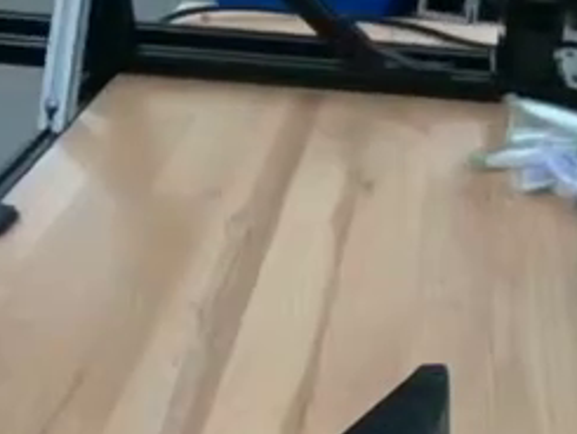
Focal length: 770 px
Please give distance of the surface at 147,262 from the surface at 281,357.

Looks like 11.9 cm.

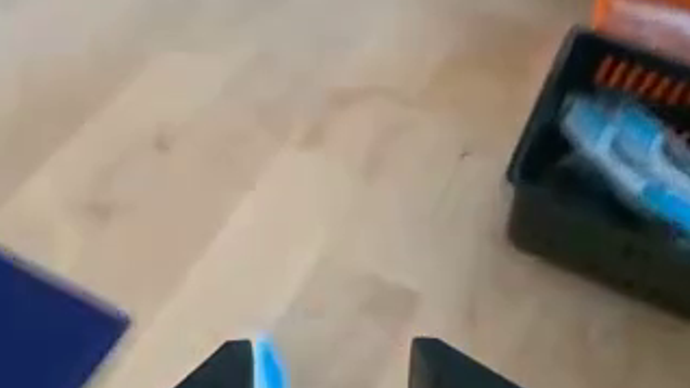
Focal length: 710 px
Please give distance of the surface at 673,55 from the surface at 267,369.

Looks like 23.3 cm.

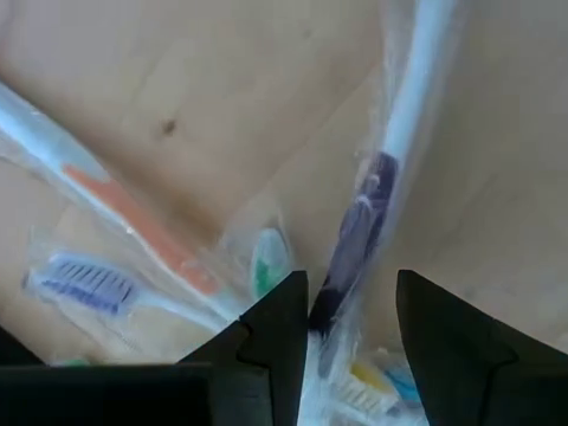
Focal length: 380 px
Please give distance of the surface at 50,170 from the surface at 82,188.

Looks like 1.4 cm.

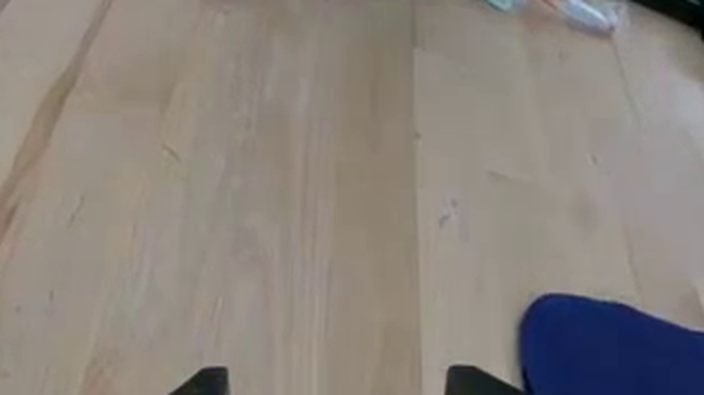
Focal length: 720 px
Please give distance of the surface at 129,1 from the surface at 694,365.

Looks like 36.6 cm.

